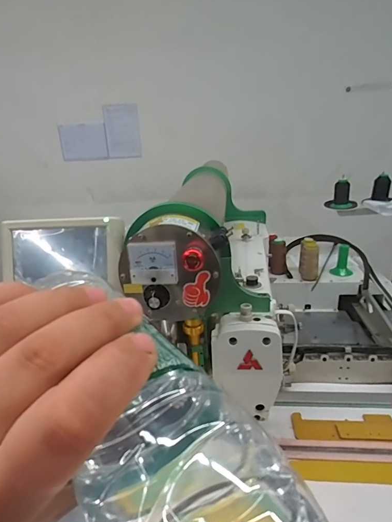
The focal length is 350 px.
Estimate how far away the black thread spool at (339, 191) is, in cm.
121.7
